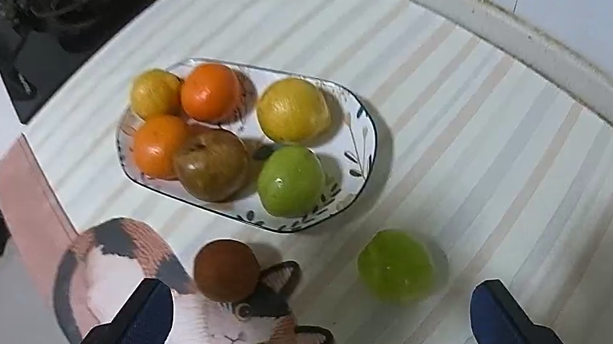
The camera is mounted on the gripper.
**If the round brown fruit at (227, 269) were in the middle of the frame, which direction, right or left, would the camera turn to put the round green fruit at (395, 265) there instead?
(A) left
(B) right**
B

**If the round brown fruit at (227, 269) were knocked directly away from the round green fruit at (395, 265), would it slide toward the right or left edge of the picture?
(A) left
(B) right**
A

